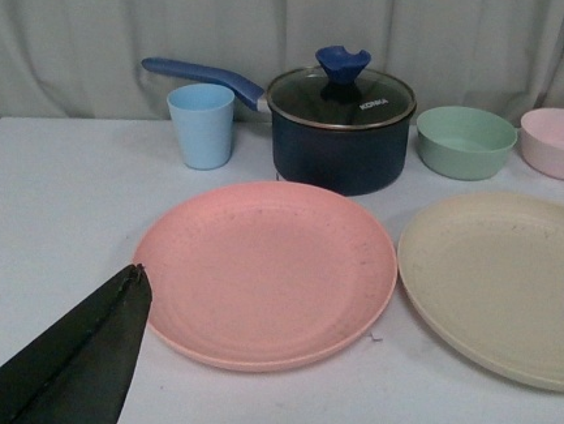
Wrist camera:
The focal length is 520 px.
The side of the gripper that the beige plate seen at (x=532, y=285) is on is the right.
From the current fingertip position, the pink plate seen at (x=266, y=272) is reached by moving 4.2 cm left, 24.7 cm down and 27.3 cm forward.
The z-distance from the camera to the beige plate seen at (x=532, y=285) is 44.9 cm.
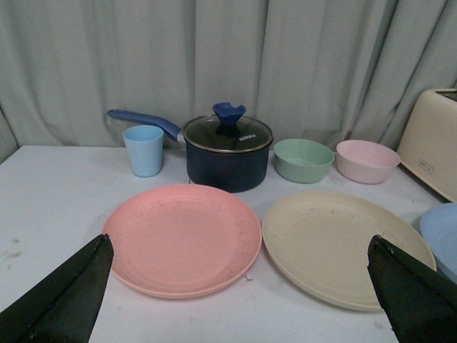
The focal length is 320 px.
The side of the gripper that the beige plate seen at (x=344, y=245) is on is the right.
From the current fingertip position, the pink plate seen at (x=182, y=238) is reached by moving 4.3 cm left, 24.7 cm down and 27.3 cm forward.
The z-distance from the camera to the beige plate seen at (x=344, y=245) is 45.2 cm.
